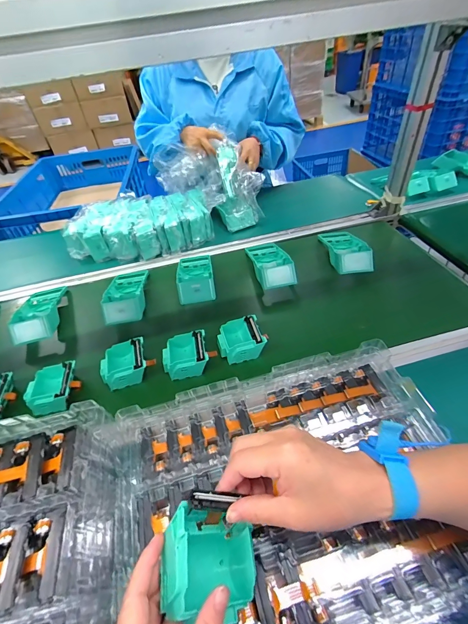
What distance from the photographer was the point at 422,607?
278mm

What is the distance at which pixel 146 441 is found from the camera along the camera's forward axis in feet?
1.319

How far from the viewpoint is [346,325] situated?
2.061 ft

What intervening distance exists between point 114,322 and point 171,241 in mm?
286

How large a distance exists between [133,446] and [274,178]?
1984 millimetres

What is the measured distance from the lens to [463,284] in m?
0.683

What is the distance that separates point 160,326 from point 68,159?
1457 millimetres

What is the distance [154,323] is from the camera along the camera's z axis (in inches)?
26.15

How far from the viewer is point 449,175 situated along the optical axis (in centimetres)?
104.0

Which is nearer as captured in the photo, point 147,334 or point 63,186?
point 147,334

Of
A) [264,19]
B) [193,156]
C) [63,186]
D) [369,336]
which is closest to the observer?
[264,19]

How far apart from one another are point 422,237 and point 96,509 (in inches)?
40.08

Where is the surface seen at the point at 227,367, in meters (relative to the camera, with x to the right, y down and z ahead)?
(-0.012, 0.099, 0.556)

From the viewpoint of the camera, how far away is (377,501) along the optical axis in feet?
0.787

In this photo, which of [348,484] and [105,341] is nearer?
[348,484]

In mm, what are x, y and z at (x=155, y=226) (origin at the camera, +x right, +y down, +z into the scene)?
(-203, -223, 789)

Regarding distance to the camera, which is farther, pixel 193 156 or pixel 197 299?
pixel 193 156

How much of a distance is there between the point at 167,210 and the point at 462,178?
1.061 metres

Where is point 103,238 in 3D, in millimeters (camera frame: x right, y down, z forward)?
(-350, -196, 813)

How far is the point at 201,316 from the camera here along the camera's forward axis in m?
0.682

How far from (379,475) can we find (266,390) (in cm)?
19.5

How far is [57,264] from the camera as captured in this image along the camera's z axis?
1.112 meters

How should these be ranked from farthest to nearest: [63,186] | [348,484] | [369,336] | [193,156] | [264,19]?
1. [63,186]
2. [193,156]
3. [369,336]
4. [348,484]
5. [264,19]
